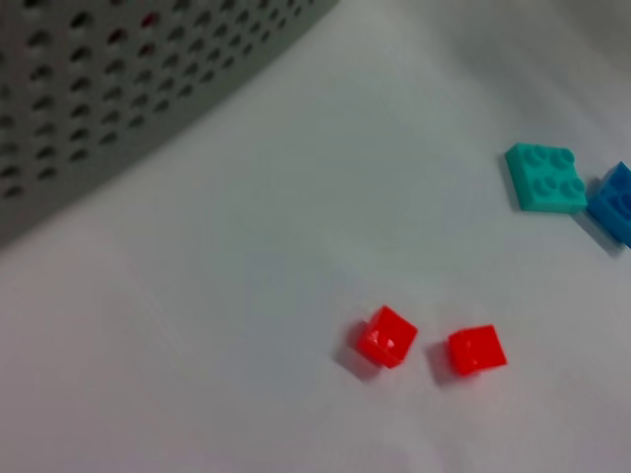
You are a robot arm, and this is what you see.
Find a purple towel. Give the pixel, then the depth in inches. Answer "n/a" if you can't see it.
n/a
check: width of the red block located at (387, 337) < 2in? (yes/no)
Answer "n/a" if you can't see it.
Yes
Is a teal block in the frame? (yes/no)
Yes
